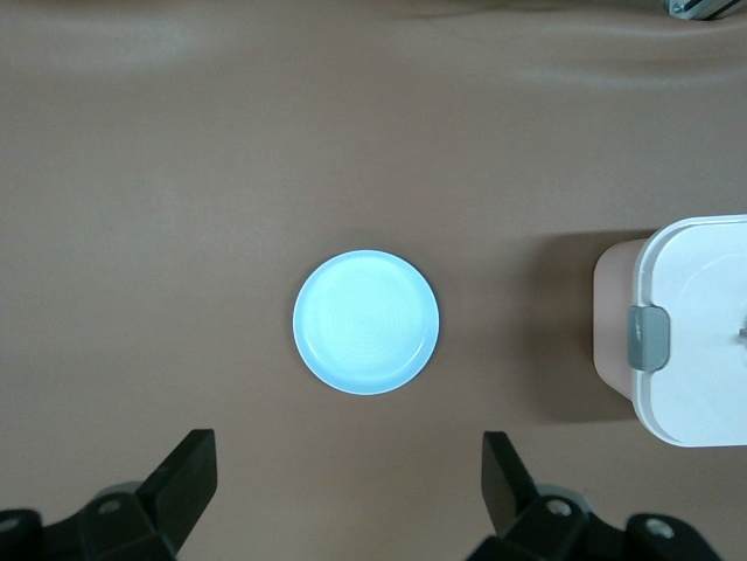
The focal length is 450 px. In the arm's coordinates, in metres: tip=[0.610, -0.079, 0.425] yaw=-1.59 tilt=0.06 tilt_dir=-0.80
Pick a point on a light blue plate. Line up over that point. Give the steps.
Light blue plate: pixel (367, 309)
Spot straight below the gripper: (355, 319)
Error right in the image: about 0.016 m
Error up in the image: about 0.014 m
Image right, in the arm's axes = (cos(yaw), sin(yaw)) = (cos(-1.59), sin(-1.59)) = (-0.019, -1.000)
Image up, in the arm's axes = (-sin(yaw), cos(yaw)) = (1.000, -0.019)
Move = error right * image right + error up * image up = 0.016 * (-0.019, -1.000) + 0.014 * (1.000, -0.019) = (0.014, -0.016) m
Target = tip + move = (0.610, -0.079) + (0.014, -0.016) = (0.624, -0.095) m
Length of the move = sqrt(0.014^2 + (-0.016)^2) = 0.021 m
Already lined up (within 0.02 m)? 0.021 >= 0.02, so no
